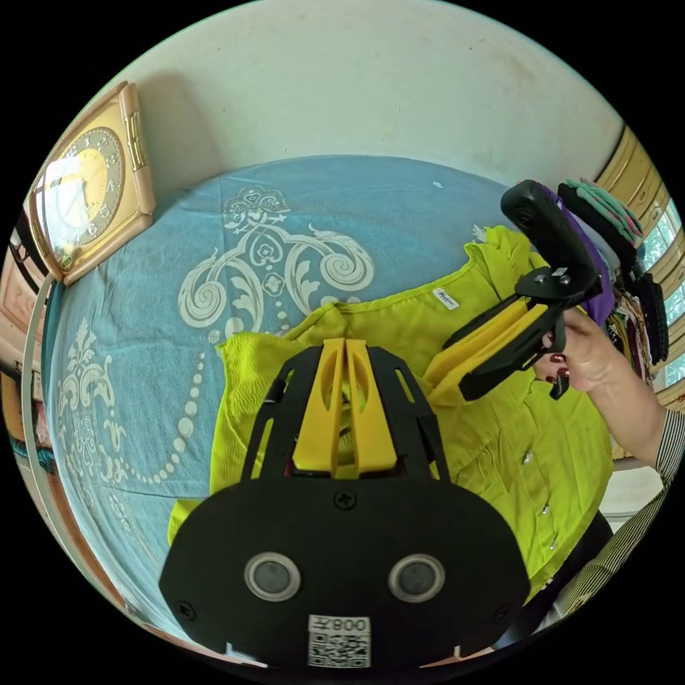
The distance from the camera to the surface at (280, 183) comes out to 25.9 cm.
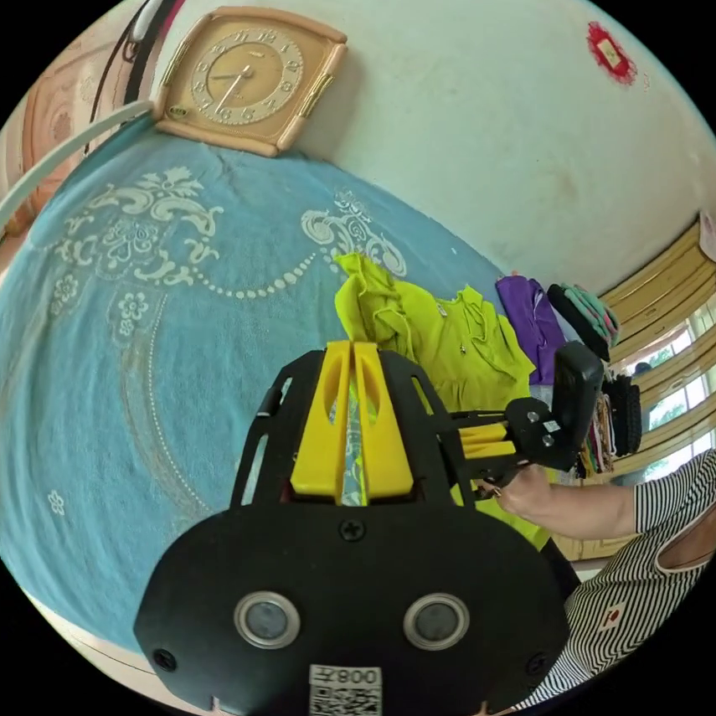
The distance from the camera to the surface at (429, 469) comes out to 6.6 cm.
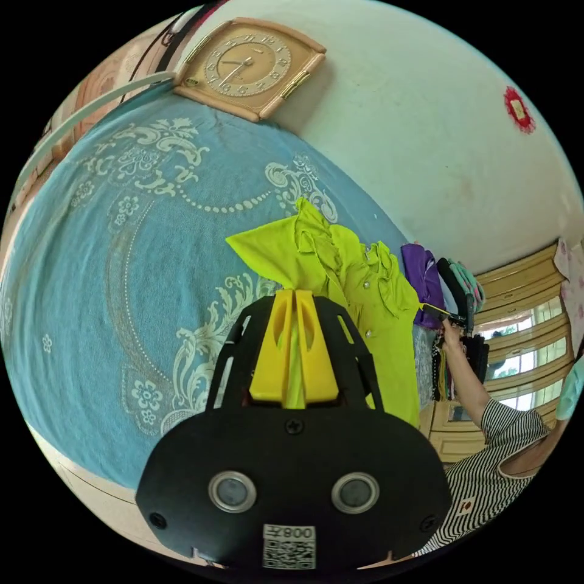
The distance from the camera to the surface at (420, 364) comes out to 59.7 cm.
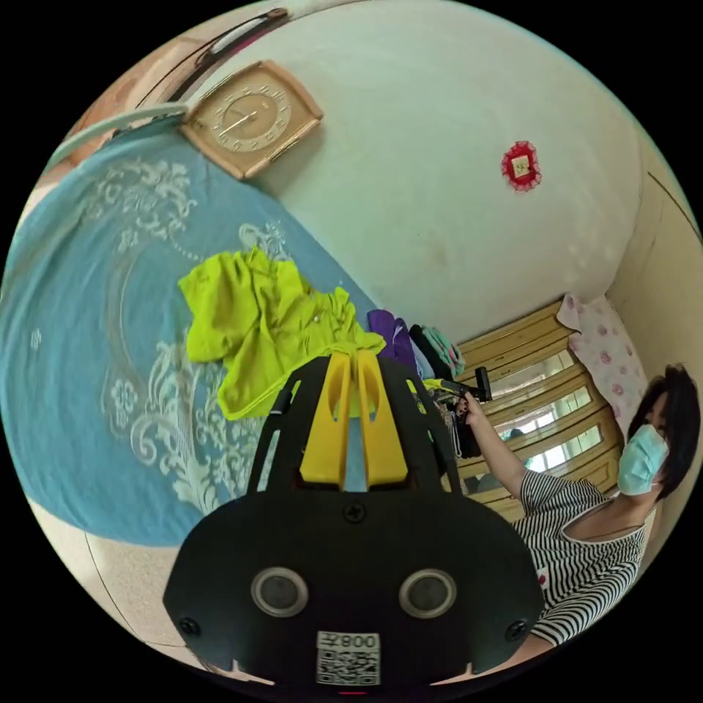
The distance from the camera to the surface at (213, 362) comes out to 29.1 cm.
